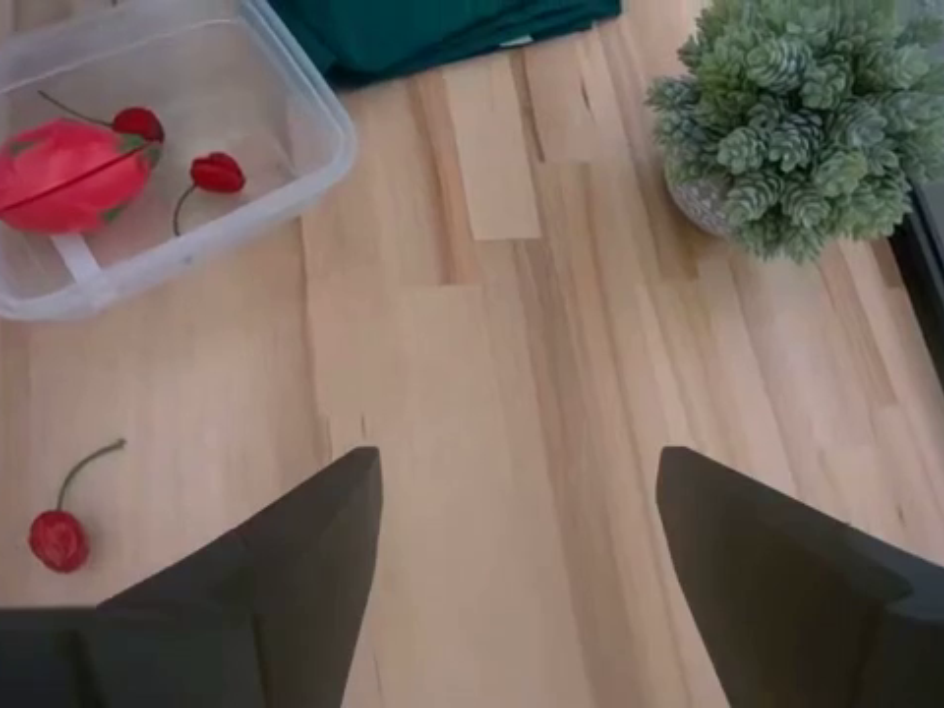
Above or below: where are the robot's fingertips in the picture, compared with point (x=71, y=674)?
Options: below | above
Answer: above
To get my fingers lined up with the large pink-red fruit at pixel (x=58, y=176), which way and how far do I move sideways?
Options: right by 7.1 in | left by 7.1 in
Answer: left by 7.1 in
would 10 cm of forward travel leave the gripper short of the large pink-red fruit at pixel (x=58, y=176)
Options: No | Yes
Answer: Yes
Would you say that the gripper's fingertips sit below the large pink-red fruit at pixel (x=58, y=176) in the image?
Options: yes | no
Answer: yes
